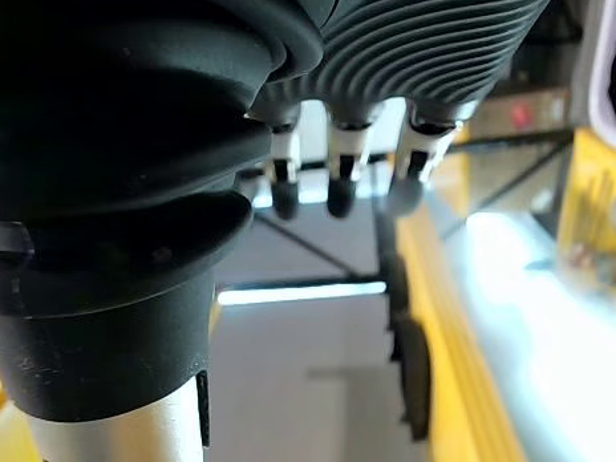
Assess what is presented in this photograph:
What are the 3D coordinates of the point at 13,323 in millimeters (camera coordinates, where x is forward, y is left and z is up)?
(65, 50, -16)

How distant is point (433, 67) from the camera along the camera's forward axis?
98mm

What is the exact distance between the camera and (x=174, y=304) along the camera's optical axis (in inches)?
2.98

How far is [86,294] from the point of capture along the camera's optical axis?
0.194ft

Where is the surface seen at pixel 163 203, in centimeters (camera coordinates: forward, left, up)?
(6.7, 2.4, 0.5)

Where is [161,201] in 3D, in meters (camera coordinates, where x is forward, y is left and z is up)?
(0.065, 0.024, 0.005)

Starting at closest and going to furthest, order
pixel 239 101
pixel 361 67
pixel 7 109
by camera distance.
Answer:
pixel 7 109, pixel 239 101, pixel 361 67

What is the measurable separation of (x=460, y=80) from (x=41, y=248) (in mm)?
97

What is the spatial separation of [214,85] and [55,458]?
0.259 feet

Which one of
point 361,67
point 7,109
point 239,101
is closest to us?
point 7,109

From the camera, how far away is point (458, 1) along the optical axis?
8.3 centimetres

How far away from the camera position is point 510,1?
0.085 metres

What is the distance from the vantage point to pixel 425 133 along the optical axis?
0.133 metres

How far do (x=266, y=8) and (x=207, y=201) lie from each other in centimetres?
3.3

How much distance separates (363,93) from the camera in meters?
0.109

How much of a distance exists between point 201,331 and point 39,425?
36 millimetres

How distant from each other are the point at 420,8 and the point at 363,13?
0.036 ft

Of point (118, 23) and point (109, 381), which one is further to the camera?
point (109, 381)

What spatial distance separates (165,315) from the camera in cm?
7.5

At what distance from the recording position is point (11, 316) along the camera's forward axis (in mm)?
62

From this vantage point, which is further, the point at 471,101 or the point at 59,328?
the point at 471,101

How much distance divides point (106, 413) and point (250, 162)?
2.21 inches

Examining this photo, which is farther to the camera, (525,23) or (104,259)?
(525,23)
